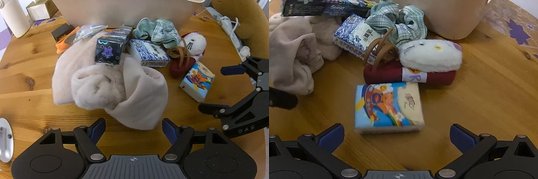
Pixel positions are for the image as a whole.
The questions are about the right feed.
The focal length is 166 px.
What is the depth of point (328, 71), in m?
0.207
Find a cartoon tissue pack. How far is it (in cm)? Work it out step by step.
Pixel: (388, 107)
Edges: (355, 109), (421, 106)
Size in pixels = sqrt((421 - 355)**2 + (109 - 106)**2) = 66 px
Actual size ~ 6.5 cm
Distance = focal length * actual size / size in pixels = 166 * 6.5 / 66 = 16.3 cm
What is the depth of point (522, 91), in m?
0.195
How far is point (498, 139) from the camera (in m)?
0.162
